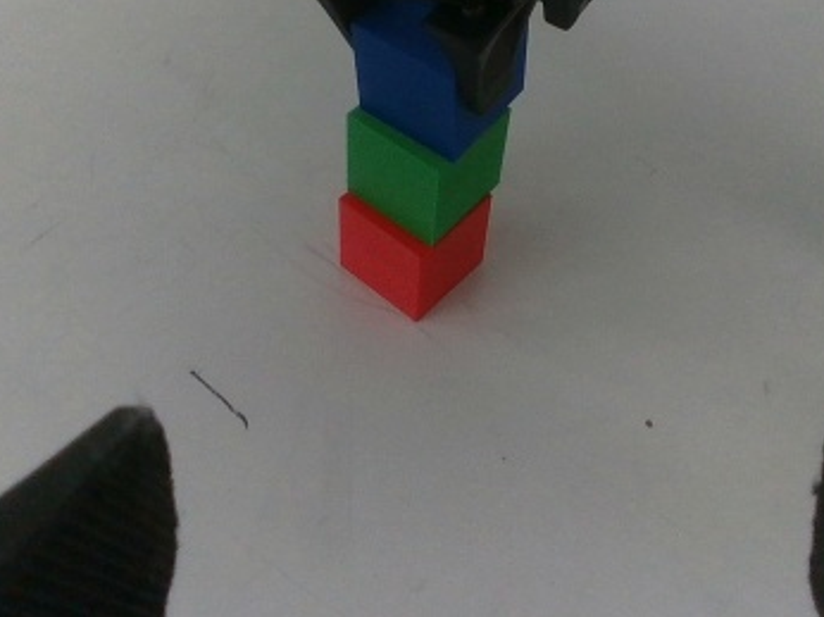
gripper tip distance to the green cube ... 317 mm
